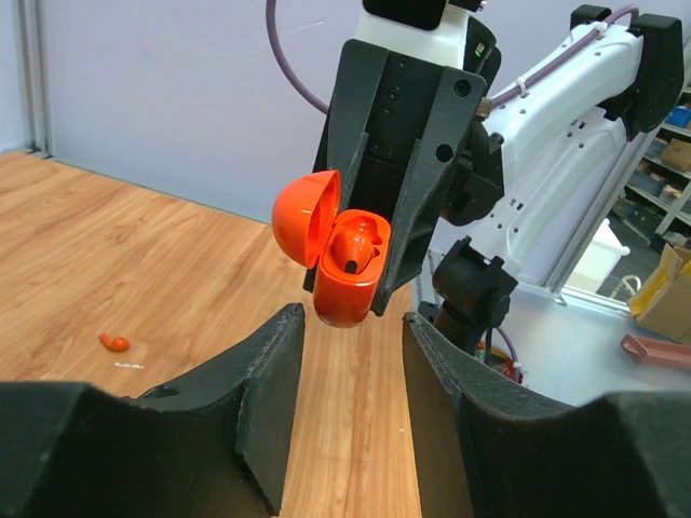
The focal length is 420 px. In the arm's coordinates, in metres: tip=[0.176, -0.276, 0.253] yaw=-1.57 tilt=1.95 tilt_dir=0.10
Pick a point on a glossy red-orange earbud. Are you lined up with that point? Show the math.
Glossy red-orange earbud: pixel (357, 246)
Going straight down, the gripper lands at: (350, 315)
Error right in the image ≈ -0.005 m
Error up in the image ≈ -0.005 m (measured in the arm's xy plane; from this camera angle, the point appears above the landing spot)
Image right, in the arm's axes = (cos(yaw), sin(yaw)) = (cos(-1.57), sin(-1.57)) = (0.001, -1.000)
Image up, in the arm's axes = (-sin(yaw), cos(yaw)) = (1.000, 0.001)
Move = error right · image right + error up · image up = -0.005 · (0.001, -1.000) + (-0.005) · (1.000, 0.001) = (-0.005, 0.005) m
New position = tip + move = (0.176, -0.276) + (-0.005, 0.005) = (0.171, -0.271) m
Length of the move = √((-0.005)² + 0.005²) = 0.007 m
Lined up (within 0.02 m)? 0.007 < 0.02, so yes
